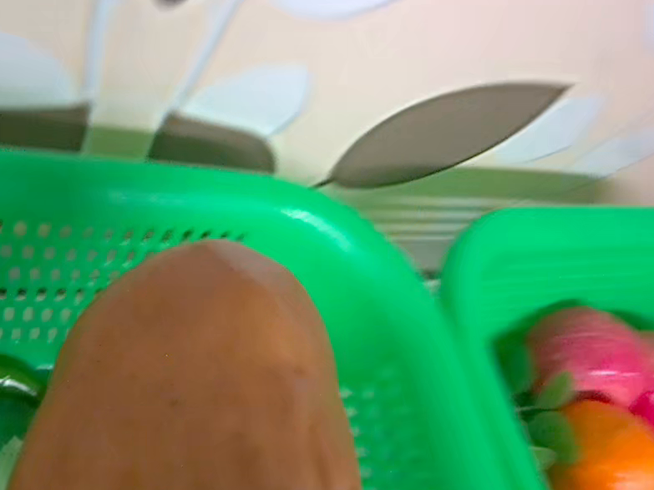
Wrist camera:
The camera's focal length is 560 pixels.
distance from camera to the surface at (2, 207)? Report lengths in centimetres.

15.5 centimetres.

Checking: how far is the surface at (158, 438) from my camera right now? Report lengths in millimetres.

67 millimetres.

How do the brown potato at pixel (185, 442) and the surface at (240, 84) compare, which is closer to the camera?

The brown potato at pixel (185, 442).

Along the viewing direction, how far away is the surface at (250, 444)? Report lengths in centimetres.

6.9 centimetres.

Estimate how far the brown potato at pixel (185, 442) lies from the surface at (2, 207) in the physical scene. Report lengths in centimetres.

12.5 centimetres.

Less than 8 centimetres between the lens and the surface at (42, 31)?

No.

